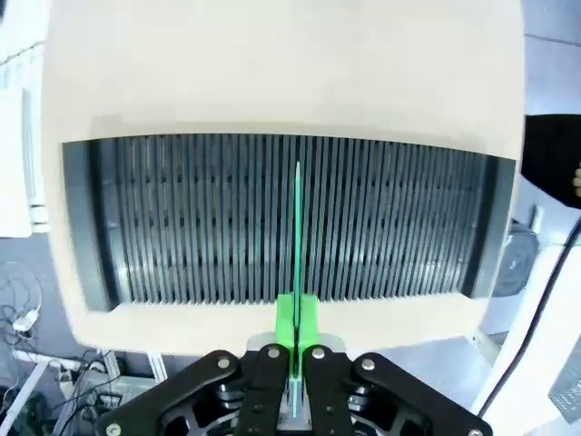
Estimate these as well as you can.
Point x=203, y=349 vs point x=341, y=203, which is nearer the lens?
point x=341, y=203

Point x=428, y=69 vs point x=79, y=215, which is nearer the lens?
point x=79, y=215

So how far away from us is the rack at pixel x=182, y=219 in this picture, in centimetres? Digits only.
30.7

